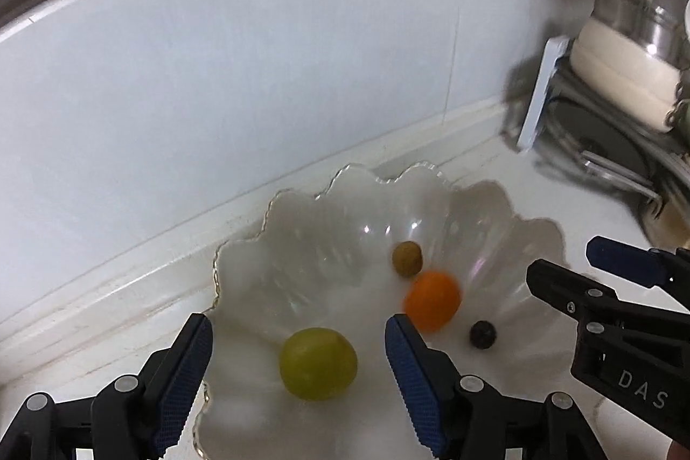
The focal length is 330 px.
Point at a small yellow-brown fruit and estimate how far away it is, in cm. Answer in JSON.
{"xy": [408, 253], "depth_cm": 25.3}
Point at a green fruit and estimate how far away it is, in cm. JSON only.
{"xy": [318, 362], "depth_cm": 18.2}
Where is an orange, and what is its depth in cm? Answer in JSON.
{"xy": [432, 301], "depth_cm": 21.1}
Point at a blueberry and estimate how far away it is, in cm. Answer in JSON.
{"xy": [483, 333], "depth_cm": 20.9}
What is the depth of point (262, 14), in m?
0.17
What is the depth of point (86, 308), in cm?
23.0
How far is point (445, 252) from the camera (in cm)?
26.0
